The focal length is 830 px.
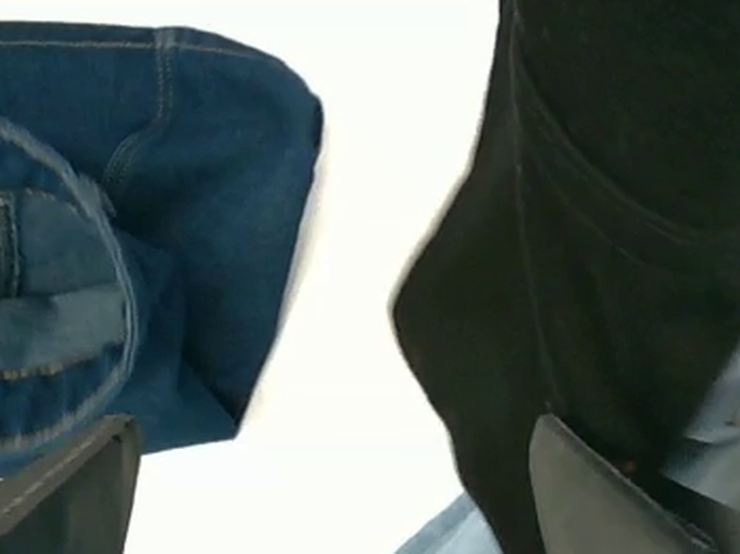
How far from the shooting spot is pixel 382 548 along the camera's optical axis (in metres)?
0.447

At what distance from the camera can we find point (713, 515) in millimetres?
96

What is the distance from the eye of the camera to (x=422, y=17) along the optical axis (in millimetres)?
515

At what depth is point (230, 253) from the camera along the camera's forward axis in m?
0.447

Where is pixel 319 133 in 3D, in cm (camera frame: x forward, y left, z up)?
(45.9, 2.8, 7.8)

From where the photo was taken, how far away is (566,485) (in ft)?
0.416

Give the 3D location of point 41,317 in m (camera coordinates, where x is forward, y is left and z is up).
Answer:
(0.410, 0.166, -0.020)

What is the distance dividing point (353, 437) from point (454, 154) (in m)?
0.178

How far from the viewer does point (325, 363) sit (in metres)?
0.462

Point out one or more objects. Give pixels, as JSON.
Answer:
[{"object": "black cloth", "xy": [671, 66]}]

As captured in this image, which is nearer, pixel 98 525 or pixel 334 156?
pixel 98 525

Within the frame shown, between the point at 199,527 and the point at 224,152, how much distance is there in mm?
203

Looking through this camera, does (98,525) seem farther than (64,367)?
No

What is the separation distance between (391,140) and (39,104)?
0.199 meters

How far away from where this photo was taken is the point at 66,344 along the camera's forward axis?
0.407 meters

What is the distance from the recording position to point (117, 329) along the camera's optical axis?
0.414 metres

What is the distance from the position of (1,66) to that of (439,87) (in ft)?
0.826
